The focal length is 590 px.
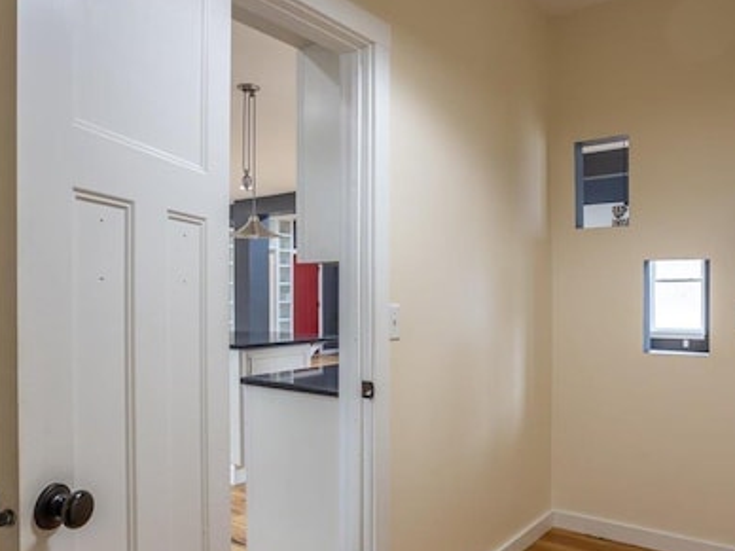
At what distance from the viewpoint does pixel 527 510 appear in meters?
2.85

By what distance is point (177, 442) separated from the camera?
1216 mm

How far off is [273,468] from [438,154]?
140 cm

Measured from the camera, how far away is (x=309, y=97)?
2.23m

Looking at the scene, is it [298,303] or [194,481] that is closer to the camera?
[194,481]

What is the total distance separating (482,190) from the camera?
2.56 meters

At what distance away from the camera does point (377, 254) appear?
6.41 feet

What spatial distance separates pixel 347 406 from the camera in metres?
1.97

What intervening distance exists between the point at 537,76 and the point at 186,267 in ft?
7.85

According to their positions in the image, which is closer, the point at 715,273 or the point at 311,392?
the point at 311,392

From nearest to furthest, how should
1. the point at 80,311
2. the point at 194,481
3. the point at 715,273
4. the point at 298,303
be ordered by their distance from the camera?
1. the point at 80,311
2. the point at 194,481
3. the point at 715,273
4. the point at 298,303

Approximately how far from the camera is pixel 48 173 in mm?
928

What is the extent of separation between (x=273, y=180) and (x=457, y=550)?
19.0 feet

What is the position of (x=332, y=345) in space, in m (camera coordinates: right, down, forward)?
(-0.33, 0.69, 5.73)

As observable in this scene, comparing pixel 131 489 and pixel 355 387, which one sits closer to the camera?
pixel 131 489

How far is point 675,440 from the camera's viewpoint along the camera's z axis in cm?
272

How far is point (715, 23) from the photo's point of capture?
2.70 metres

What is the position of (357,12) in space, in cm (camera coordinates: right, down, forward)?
(-3, -83, 192)

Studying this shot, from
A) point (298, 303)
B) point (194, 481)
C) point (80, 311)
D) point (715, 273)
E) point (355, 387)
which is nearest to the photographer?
point (80, 311)

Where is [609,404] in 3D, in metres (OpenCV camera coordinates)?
(1.25, 0.67, 2.92)

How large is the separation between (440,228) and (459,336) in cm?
45

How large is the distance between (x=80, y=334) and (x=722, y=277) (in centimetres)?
266

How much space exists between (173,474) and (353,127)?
124 centimetres
